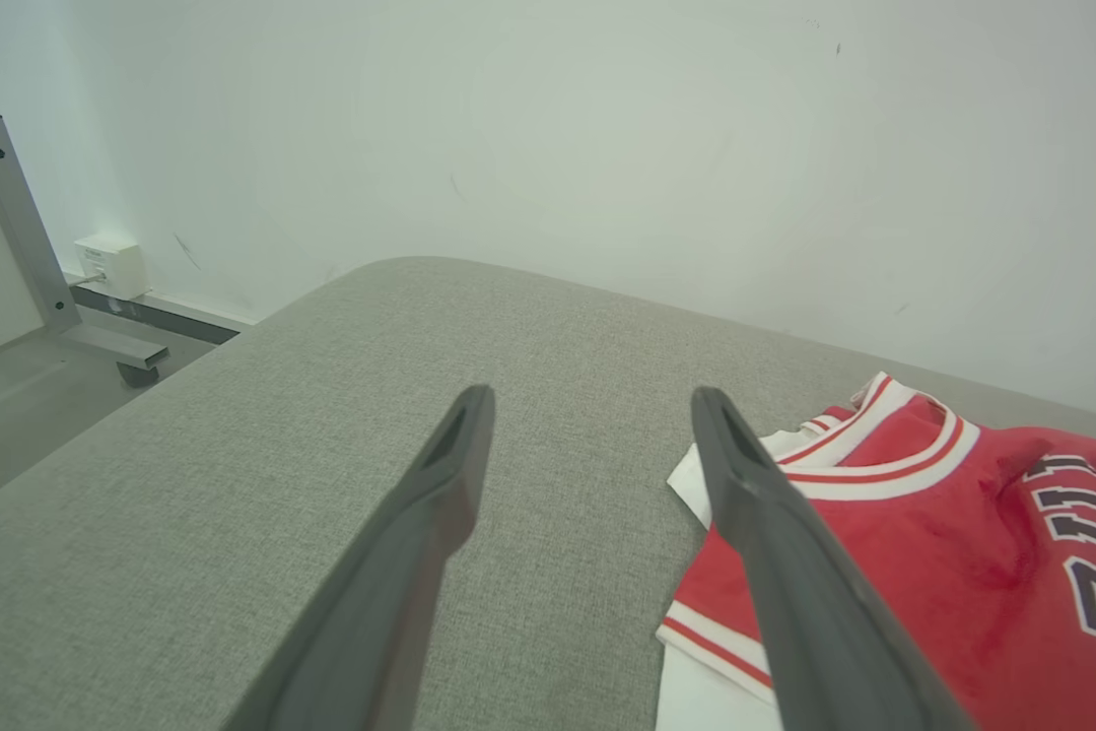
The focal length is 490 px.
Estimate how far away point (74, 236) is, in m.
0.799
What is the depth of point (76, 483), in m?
0.224
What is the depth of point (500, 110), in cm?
57.9
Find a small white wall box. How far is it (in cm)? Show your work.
Pixel: (108, 257)
Endpoints: (105, 237), (120, 297)
Apparent size = √((120 − 105)² + (297 − 237)²) = 62 px
True size ≈ 9.8 cm
Distance from the camera = focal length × true size ÷ apparent size = 490 × 9.8 ÷ 62 = 77.5 cm
